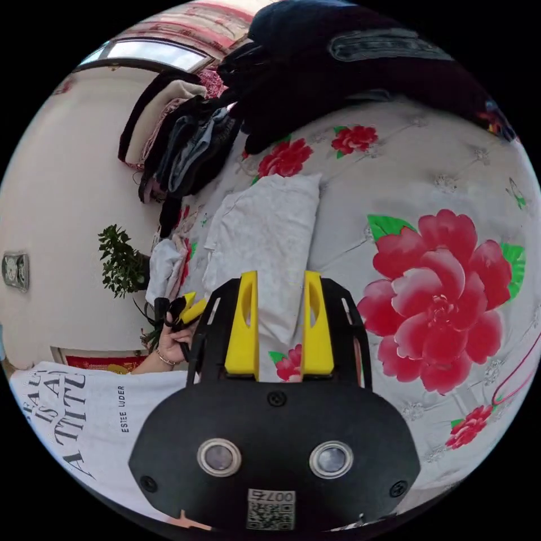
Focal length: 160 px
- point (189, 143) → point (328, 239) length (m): 0.62
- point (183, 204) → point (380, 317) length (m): 1.16
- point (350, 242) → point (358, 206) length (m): 0.06
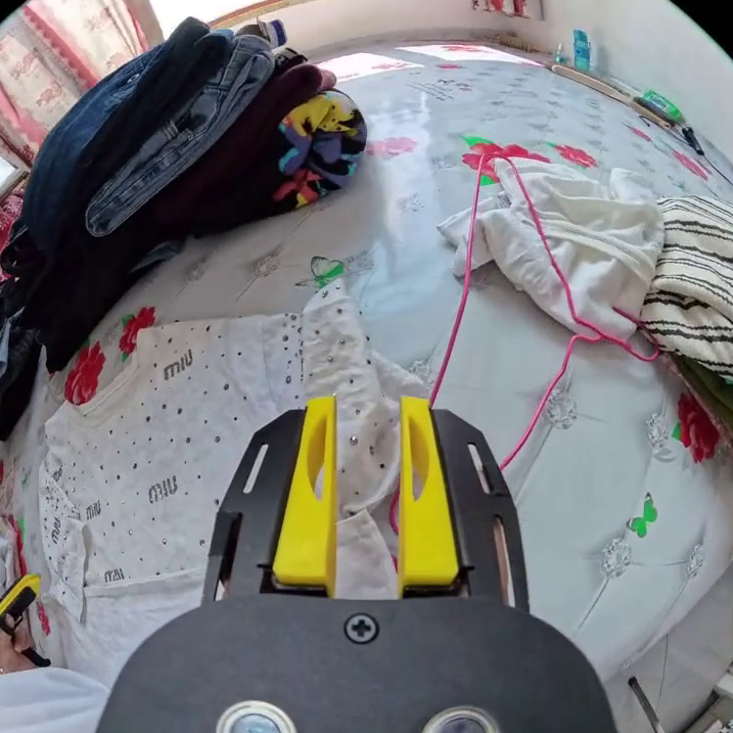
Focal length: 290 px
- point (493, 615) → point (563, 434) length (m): 0.26
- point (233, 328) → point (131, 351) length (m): 0.23
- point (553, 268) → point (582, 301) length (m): 0.05
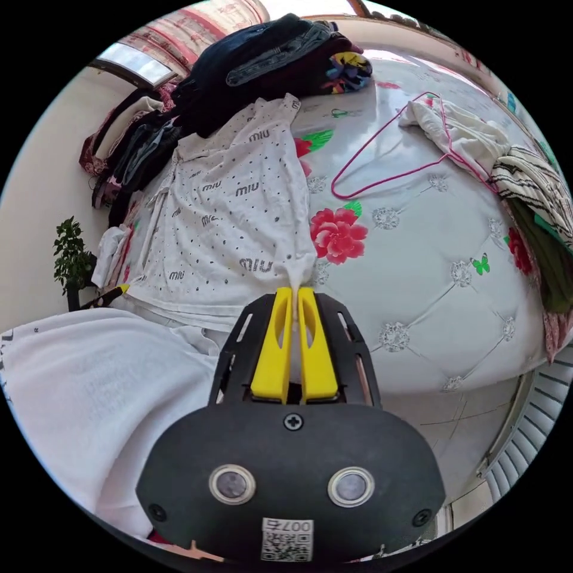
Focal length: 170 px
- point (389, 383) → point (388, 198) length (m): 0.28
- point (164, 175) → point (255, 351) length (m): 1.01
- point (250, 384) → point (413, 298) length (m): 0.23
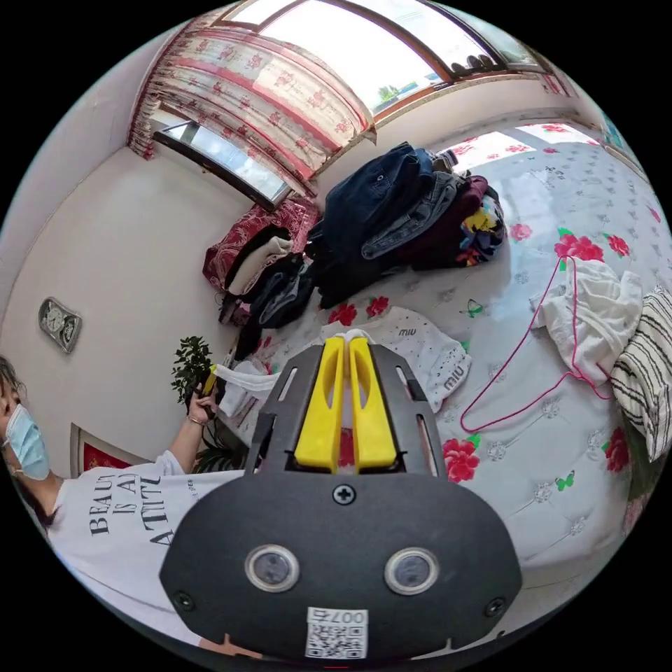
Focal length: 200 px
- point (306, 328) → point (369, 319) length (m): 0.42
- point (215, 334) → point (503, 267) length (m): 2.20
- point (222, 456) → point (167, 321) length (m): 1.36
